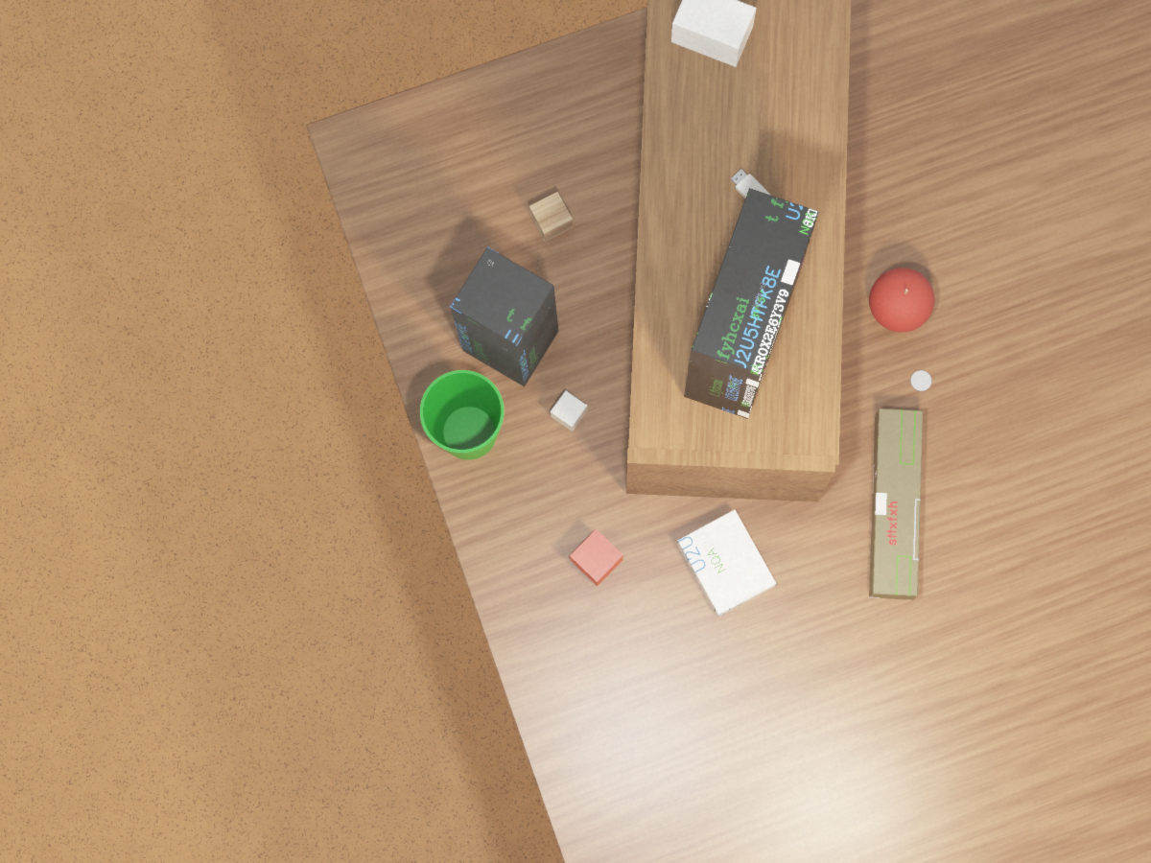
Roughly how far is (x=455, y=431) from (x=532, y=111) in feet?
1.16

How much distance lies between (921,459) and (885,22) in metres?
0.48

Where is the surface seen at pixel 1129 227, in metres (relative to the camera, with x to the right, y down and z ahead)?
(0.578, -0.213, 2.409)

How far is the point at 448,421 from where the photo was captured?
237.9 cm

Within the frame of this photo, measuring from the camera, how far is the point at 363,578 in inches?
126.69

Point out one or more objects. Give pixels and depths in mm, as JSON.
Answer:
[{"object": "block", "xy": [569, 410], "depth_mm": 2355}]

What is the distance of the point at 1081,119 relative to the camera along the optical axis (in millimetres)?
2431

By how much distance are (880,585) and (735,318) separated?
434mm

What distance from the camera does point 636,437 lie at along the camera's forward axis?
2.19 m

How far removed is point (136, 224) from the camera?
10.883 feet

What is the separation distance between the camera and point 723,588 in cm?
231.8

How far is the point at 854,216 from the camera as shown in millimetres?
2416

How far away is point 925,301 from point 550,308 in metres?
0.39

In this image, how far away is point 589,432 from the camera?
237.8 centimetres

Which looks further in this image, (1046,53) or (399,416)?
(399,416)

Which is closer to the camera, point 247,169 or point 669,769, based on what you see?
point 669,769

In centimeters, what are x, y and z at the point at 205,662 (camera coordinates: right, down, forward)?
(-51.3, 32.0, 320.0)
